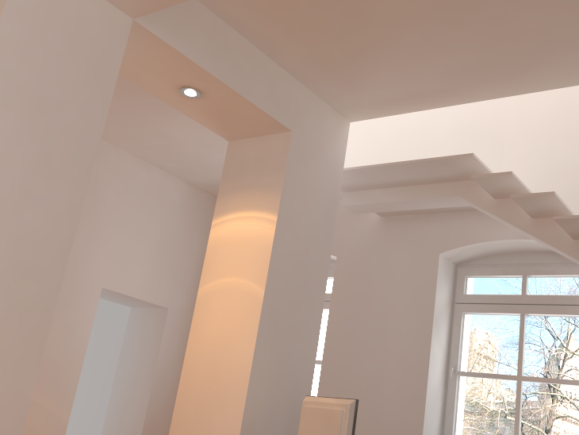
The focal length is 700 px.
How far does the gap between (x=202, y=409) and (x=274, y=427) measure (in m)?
0.50

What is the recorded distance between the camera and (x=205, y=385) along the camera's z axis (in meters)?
4.81

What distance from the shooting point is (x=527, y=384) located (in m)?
7.49

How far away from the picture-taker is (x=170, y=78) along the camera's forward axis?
4632mm

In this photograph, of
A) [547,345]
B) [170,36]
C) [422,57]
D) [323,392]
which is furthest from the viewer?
[547,345]

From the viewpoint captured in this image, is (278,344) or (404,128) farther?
(404,128)

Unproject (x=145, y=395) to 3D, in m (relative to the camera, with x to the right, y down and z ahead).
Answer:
(-1.49, 1.84, 7.38)

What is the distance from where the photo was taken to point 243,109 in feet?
16.1

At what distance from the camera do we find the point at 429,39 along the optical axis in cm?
441

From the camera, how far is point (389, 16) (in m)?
4.24

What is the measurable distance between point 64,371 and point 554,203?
4.53 meters

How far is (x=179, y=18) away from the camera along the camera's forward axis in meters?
4.28

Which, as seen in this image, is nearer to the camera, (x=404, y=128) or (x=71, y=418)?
(x=404, y=128)

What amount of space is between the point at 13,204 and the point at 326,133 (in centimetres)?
270

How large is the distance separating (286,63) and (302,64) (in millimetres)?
116

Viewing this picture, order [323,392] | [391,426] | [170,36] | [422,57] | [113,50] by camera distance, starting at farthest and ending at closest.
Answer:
[323,392] > [391,426] > [422,57] > [170,36] > [113,50]

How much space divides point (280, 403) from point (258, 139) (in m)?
1.92

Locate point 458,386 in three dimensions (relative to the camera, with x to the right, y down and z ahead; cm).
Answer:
(147, 147, 613)

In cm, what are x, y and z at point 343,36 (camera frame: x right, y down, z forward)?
(35, -118, 453)

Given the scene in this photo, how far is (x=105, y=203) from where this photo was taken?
23.0 feet

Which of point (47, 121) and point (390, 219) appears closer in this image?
point (47, 121)

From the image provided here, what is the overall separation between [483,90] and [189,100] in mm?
2061

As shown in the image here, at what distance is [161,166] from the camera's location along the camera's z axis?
7.53 metres
